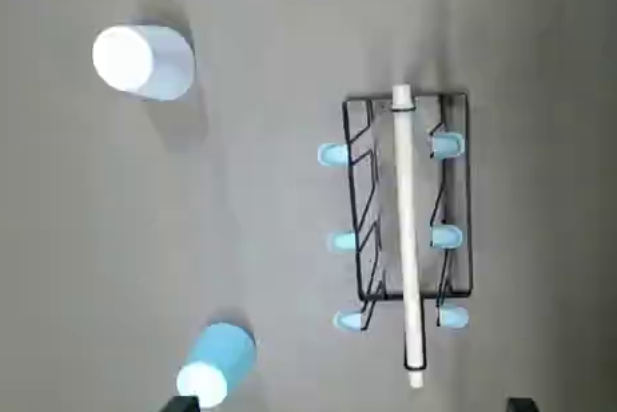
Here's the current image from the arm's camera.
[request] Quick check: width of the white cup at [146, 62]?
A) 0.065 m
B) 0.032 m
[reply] A)
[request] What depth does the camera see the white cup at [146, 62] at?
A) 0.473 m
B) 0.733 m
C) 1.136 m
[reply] A)
